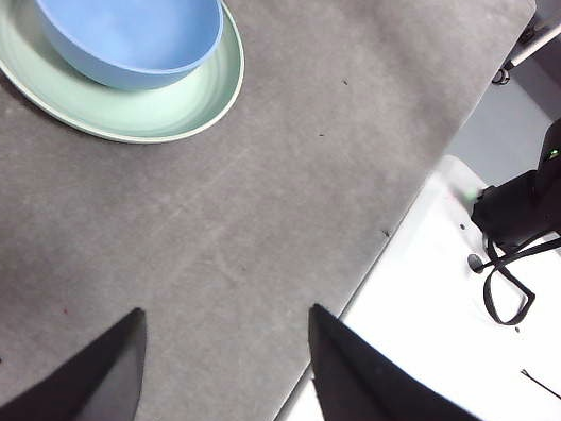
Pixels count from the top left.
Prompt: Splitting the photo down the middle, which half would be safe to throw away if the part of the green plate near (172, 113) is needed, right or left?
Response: right

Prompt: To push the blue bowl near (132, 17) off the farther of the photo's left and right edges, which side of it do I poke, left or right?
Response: left

